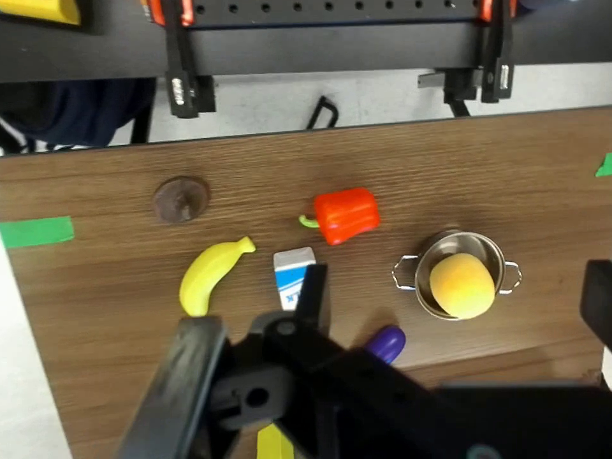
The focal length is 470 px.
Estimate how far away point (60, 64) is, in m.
0.384
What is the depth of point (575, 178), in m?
0.508
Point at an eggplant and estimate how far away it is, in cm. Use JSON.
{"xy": [387, 343], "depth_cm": 51.8}
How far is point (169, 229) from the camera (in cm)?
44.7
